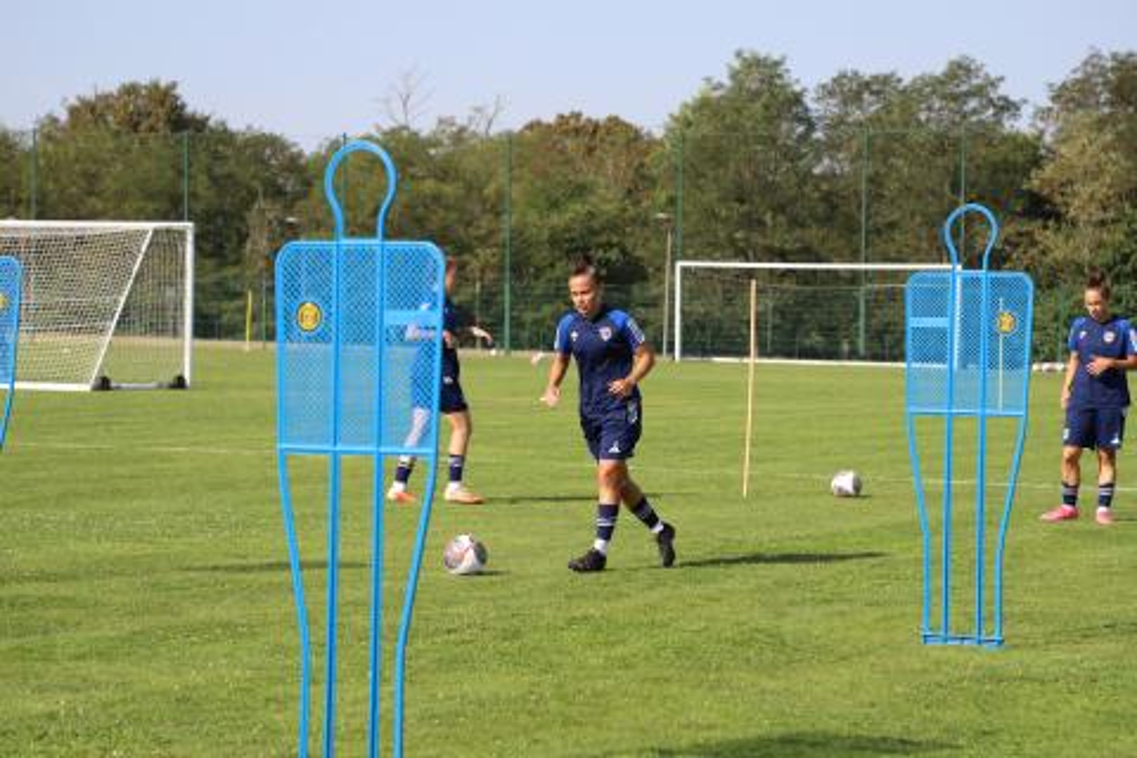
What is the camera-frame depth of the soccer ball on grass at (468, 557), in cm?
1338.3
